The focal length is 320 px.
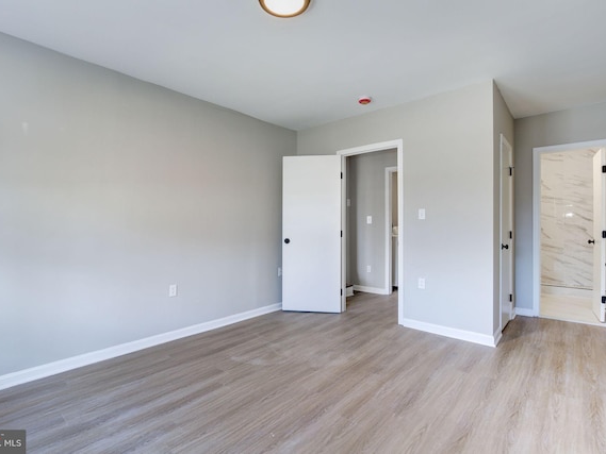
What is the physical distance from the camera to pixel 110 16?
198 cm

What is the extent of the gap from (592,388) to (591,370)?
361 mm

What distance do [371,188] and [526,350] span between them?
9.87ft

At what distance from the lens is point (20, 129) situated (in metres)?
2.20

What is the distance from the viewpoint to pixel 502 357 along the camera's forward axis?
2.74 metres

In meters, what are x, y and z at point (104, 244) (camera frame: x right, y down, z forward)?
(-1.64, 0.14, 2.60)

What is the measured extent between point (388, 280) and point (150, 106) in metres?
4.00

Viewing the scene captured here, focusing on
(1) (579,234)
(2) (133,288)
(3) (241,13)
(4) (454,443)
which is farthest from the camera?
(1) (579,234)

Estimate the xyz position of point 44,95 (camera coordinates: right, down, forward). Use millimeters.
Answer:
(-1915, -975, 2303)

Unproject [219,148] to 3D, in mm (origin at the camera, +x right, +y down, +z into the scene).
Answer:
(-920, -868, 3499)

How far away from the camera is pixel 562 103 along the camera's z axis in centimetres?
360

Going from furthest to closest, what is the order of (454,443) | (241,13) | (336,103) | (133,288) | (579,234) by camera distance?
(579,234)
(336,103)
(133,288)
(241,13)
(454,443)

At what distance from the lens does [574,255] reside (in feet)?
16.8

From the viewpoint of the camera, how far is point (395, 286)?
545cm

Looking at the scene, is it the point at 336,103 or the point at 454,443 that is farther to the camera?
the point at 336,103

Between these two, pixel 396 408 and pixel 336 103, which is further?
pixel 336 103

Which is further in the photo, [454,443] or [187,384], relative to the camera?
[187,384]

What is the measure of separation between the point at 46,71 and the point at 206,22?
4.28 ft

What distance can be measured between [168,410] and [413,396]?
1556mm

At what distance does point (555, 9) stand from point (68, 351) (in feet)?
13.3

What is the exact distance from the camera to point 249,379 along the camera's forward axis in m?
2.33

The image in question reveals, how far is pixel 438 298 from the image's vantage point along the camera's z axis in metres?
3.28

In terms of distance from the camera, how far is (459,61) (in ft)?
8.54
